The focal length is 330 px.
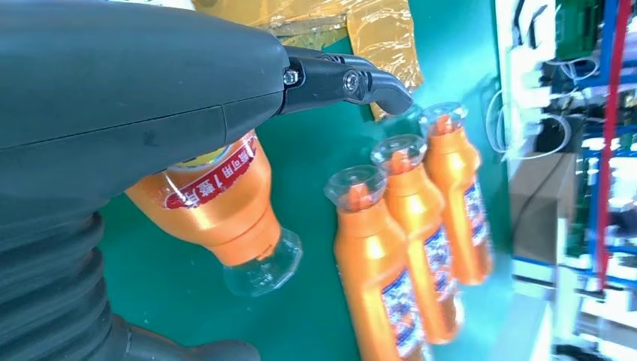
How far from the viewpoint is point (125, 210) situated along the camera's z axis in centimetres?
19.1

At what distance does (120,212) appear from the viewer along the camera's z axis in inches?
7.47

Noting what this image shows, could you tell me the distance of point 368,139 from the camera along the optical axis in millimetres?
345

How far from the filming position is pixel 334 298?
0.32 m

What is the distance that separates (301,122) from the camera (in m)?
0.28
